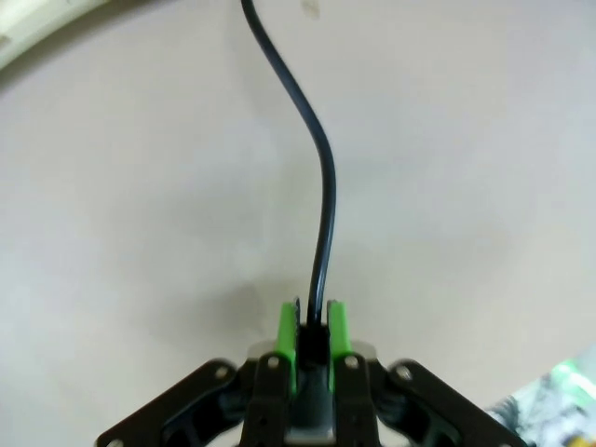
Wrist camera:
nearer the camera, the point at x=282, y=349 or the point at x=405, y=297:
The point at x=282, y=349.
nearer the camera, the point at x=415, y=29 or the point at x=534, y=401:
The point at x=415, y=29.
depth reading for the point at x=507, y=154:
21.7cm.
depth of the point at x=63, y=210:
20.6cm.
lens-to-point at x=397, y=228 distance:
21.9cm.
